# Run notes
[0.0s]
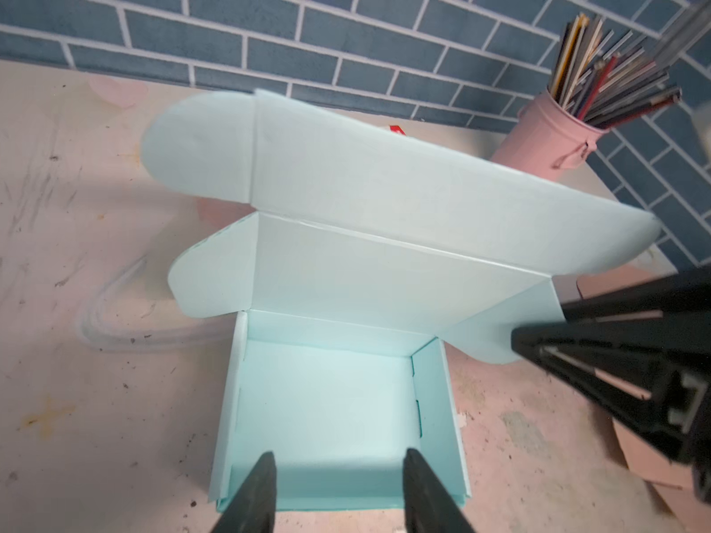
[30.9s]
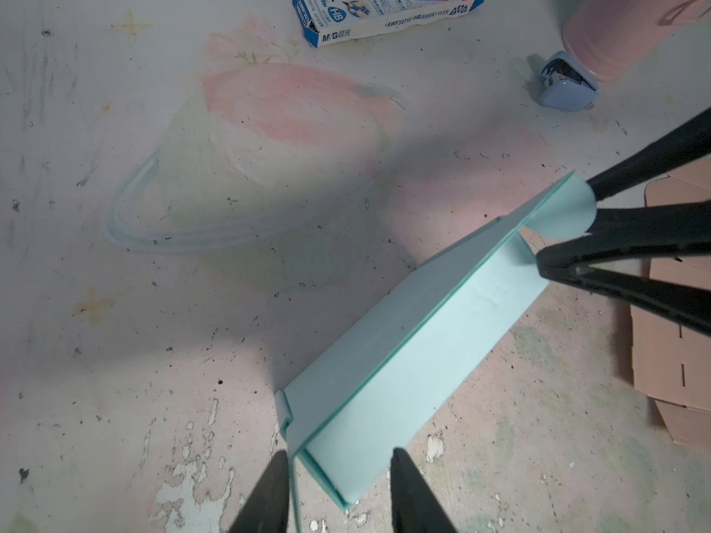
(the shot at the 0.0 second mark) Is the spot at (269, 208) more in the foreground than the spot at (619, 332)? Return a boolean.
true
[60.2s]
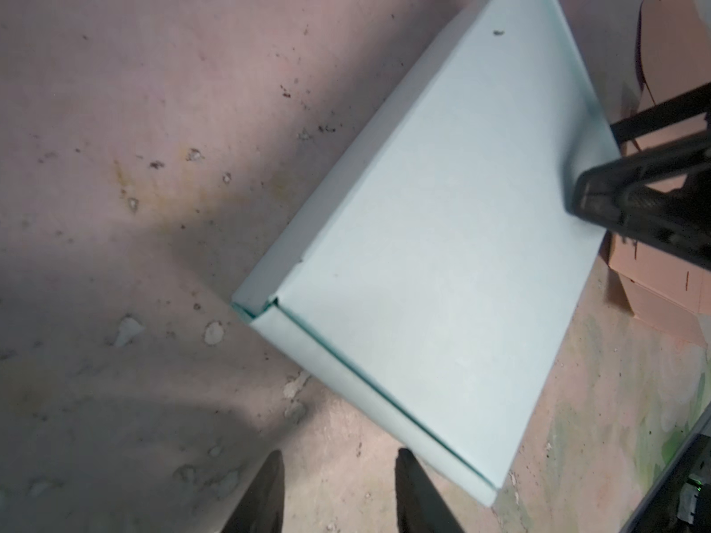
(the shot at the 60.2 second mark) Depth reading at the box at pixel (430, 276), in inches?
3.6 inches
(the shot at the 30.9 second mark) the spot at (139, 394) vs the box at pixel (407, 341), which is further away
the spot at (139, 394)
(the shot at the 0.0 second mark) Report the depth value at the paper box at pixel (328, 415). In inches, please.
8.4 inches
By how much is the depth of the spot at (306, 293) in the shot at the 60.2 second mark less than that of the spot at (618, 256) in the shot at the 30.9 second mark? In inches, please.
2.0 inches
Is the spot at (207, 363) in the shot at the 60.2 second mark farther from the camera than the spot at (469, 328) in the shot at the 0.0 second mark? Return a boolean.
false
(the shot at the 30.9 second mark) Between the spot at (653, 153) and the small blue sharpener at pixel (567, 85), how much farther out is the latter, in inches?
8.2 inches
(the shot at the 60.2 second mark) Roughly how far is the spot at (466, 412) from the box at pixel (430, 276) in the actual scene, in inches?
1.7 inches
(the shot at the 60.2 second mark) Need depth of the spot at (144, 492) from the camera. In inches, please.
3.2 inches
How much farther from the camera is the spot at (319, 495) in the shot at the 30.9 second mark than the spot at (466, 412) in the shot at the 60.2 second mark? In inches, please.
4.1 inches
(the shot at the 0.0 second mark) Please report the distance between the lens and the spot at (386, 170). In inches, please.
4.0 inches
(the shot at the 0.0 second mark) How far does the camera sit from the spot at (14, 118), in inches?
10.3 inches
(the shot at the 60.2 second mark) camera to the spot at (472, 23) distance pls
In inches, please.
4.2 inches
